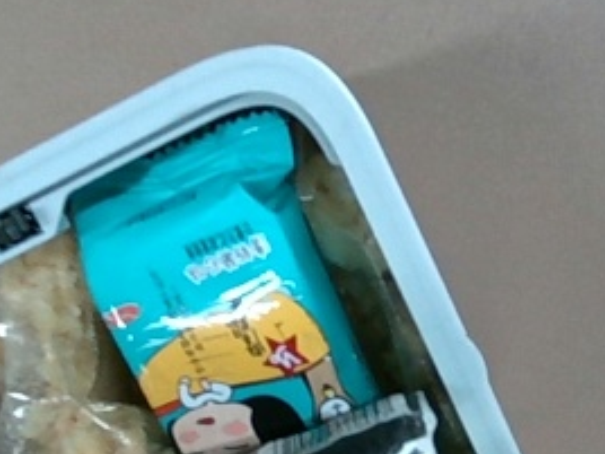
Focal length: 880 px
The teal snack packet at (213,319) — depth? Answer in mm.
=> Roughly 186 mm.
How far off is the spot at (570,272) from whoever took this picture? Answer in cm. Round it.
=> About 29 cm.
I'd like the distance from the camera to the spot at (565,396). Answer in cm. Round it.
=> The spot at (565,396) sits about 29 cm away.
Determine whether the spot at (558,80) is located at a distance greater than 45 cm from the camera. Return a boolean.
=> false
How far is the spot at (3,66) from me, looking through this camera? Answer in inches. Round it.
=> Maybe 12 in.
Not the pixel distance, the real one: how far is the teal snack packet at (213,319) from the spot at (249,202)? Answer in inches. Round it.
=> About 1 in, straight-line.
